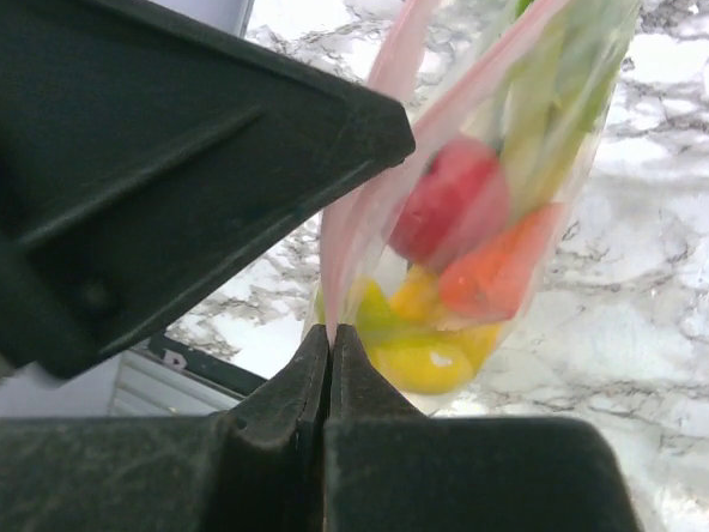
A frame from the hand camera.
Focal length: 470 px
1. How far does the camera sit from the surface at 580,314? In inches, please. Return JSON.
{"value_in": 15}
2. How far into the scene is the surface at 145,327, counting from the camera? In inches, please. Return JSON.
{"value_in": 3}
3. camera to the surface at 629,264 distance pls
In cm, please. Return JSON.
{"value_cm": 36}
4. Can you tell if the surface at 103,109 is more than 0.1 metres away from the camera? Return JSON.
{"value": false}
